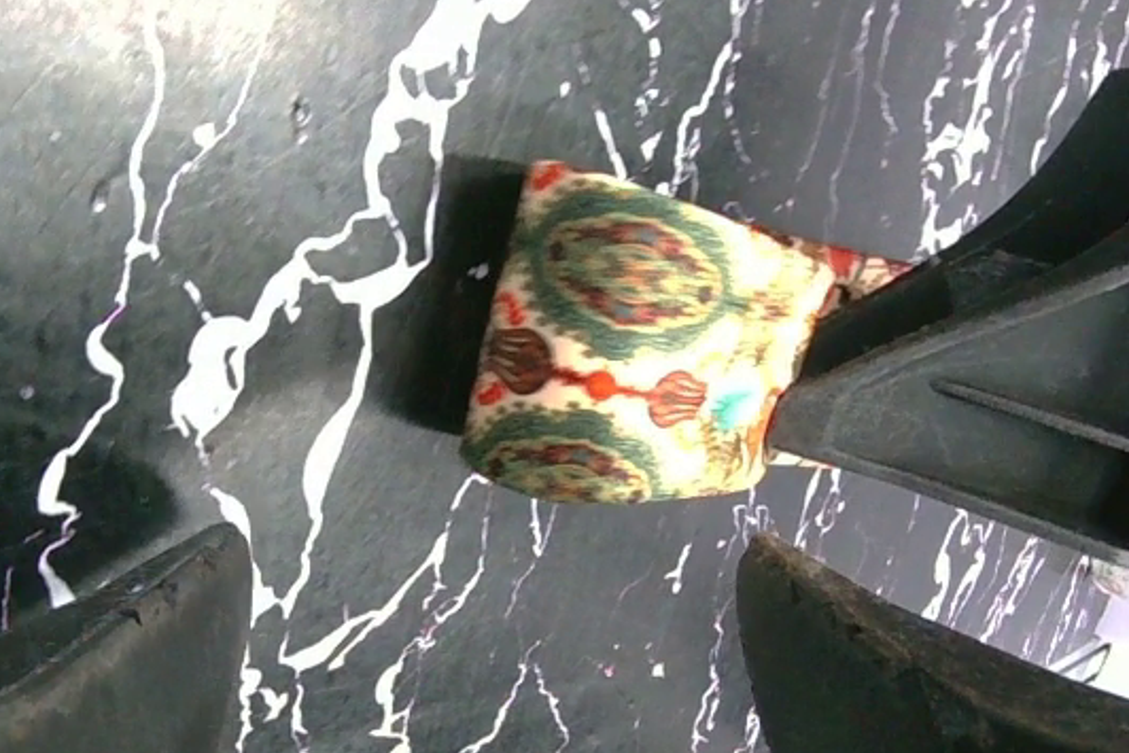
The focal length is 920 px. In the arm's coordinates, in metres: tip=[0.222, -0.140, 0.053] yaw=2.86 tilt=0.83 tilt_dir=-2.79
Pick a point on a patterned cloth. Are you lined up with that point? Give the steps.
Patterned cloth: pixel (663, 302)
Going straight down, the gripper lands at: (354, 465)
Error right in the picture ≈ 0.042 m
Error up in the picture ≈ 0.033 m
Picture right, in the arm's axes = (cos(yaw), sin(yaw)) = (cos(2.86), sin(2.86)) = (-0.961, 0.278)
Picture up, in the arm's axes = (-sin(yaw), cos(yaw)) = (-0.278, -0.961)
Move = error right × picture right + error up × picture up = 0.042 × (-0.961, 0.278) + 0.033 × (-0.278, -0.961) = (-0.050, -0.020) m
Target = tip + move = (0.222, -0.140) + (-0.050, -0.020) = (0.172, -0.160) m
Distance to move = √((-0.050)² + (-0.020)²) = 0.054 m
Lined up (within 0.02 m)? 0.054 ≥ 0.02, so no
